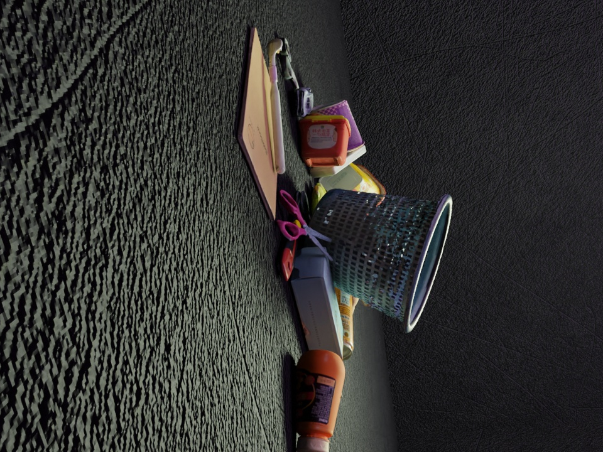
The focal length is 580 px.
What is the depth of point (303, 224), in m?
0.807
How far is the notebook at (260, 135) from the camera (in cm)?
73.4
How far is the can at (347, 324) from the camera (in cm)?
104.1
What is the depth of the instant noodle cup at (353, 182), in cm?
126.2
